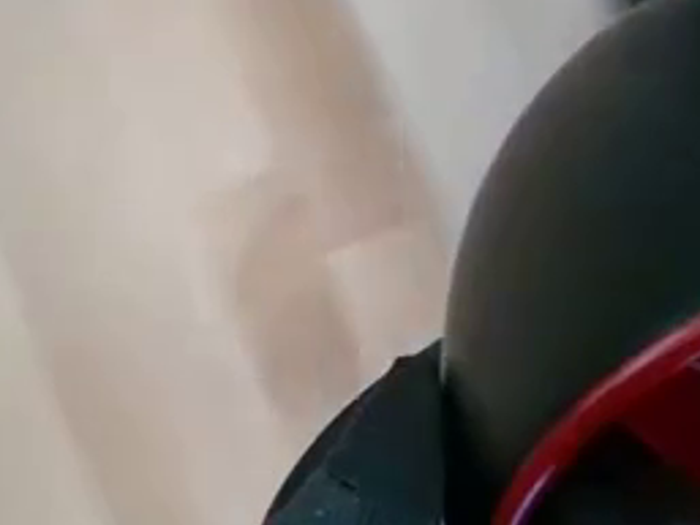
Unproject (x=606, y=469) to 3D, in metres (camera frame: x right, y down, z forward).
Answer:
(0.022, 0.017, 0.075)

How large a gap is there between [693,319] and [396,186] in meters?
0.361

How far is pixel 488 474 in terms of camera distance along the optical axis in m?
0.081

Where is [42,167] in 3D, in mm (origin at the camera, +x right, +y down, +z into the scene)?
(-149, -46, 431)

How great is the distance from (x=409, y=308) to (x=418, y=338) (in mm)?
15

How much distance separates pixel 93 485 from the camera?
16.25 inches

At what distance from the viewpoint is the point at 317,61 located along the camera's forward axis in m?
0.434

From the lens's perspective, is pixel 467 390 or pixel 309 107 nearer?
pixel 467 390

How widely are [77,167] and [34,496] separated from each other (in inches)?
6.16

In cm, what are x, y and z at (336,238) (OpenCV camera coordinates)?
(-0.6, -1.2, 42.3)

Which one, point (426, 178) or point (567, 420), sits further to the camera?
point (426, 178)

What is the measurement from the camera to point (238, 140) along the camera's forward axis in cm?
43.0

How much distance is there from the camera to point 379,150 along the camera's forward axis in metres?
0.427

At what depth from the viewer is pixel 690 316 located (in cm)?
6.7

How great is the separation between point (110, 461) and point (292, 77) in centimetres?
20.2

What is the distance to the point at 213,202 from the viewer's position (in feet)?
1.400

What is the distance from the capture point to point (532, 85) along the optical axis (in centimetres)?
42.9

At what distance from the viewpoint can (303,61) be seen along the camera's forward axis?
1.423ft

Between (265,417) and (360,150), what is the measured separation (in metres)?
0.134

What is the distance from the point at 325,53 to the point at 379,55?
2.7 cm

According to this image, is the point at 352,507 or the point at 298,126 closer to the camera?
the point at 352,507
